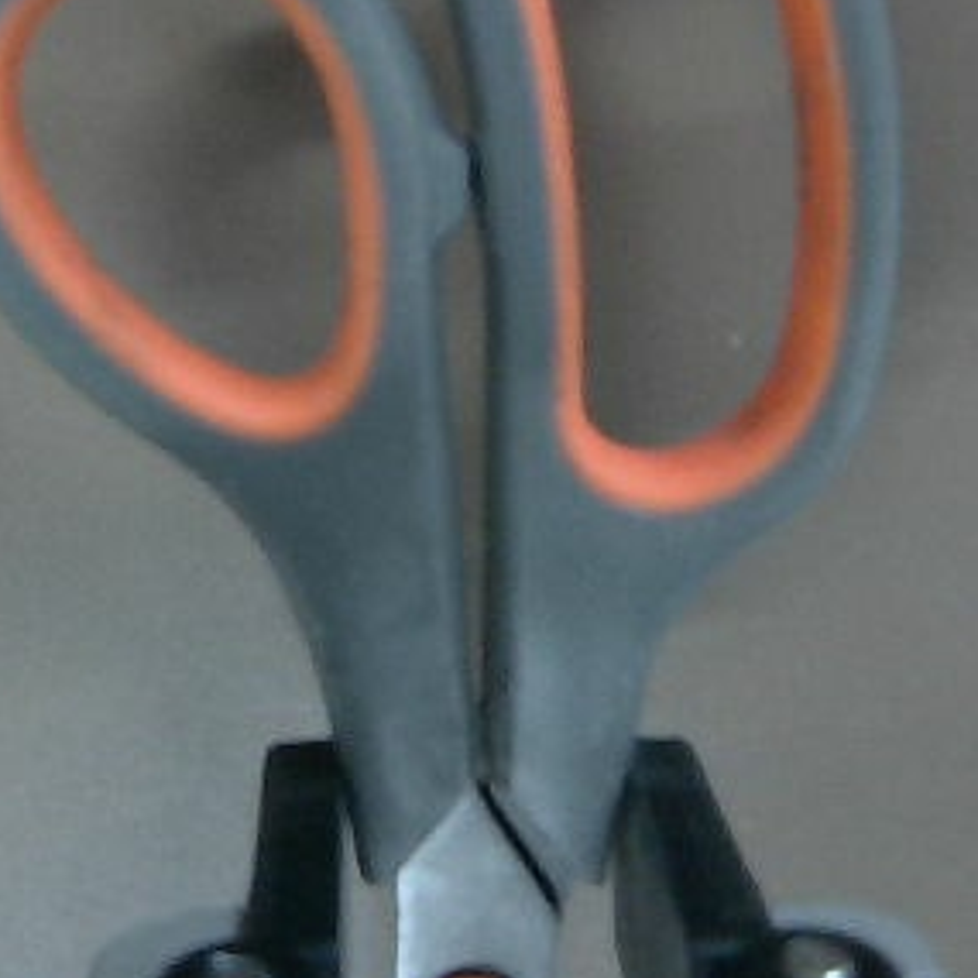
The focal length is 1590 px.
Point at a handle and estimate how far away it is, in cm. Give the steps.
Position in the image: (585, 499)
Edges: (488, 273), (895, 241)
Size in pixels = sqrt((895 - 488)**2 + (273 - 241)**2) = 408 px
Real size ~ 4.1 cm
Depth = focal length * real size / size in pixels = 1590 * 4.1 / 408 = 16.0 cm
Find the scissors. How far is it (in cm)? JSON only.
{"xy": [478, 797], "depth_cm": 15.0}
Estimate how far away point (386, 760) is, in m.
0.149
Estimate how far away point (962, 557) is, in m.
0.170
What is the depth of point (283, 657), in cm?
17.5
